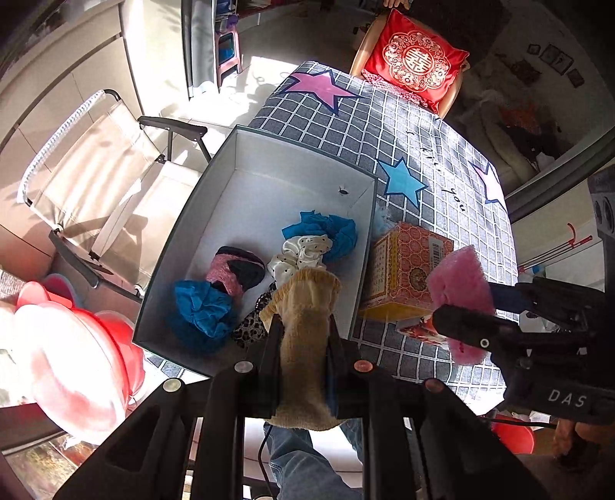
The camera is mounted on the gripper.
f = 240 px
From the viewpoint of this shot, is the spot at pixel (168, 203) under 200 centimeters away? Yes.
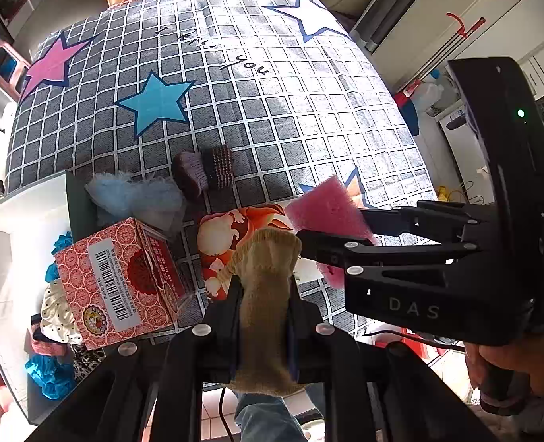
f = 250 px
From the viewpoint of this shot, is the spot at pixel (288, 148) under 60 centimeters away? Yes.
